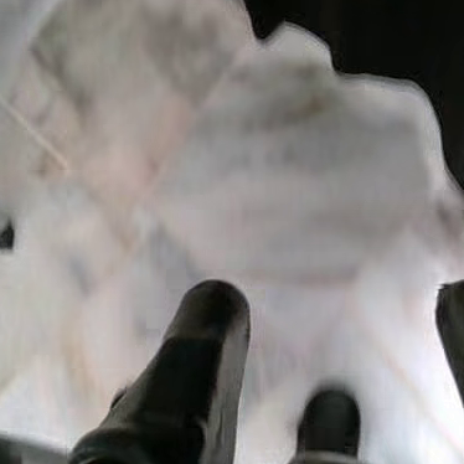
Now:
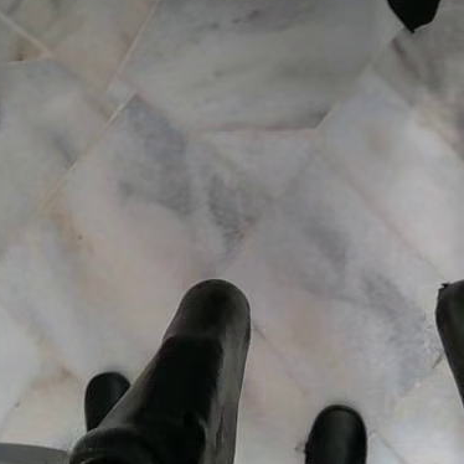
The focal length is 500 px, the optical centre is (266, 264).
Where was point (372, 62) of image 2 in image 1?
[412, 221]
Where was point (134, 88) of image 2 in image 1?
[158, 219]
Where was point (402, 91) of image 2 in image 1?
[442, 256]
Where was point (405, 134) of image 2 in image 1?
hidden
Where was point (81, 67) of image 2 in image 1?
[104, 190]
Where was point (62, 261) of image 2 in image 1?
[70, 398]
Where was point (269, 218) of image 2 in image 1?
[290, 380]
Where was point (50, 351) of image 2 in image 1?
out of view
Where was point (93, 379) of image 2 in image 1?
out of view
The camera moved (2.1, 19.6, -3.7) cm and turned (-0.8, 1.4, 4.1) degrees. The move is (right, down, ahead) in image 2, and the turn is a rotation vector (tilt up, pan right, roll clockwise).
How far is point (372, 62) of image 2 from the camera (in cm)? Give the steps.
Same point in image 1: (412, 221)
Lens distortion: small
Corrected for the turn = (412, 221) rotated by (0.8, -1.4, -4.1) degrees = (395, 204)
Shift in y = 204 - 62 = 142 px
Pixels from centre = 204 - 264 = -60 px
Depth = (focal length * move down - pixels from centre * move ahead) / shift = (500 * 19.6 - (-60) * (-3.7)) / 142 = (9800 - 222) / 142 = 9578 / 142 = 67.5 cm
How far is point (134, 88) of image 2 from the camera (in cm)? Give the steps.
Same point in image 1: (158, 219)
Lens distortion: small
Corrected for the turn = (158, 219) rotated by (0.8, -1.4, -4.1) degrees = (142, 220)
Shift in y = 220 - 88 = 132 px
Pixels from centre = 220 - 264 = -44 px
Depth = (focal length * move down - pixels from centre * move ahead) / shift = (500 * 19.6 - (-44) * (-3.7)) / 132 = (9800 - 162.8) / 132 = 9637.2 / 132 = 73.0 cm
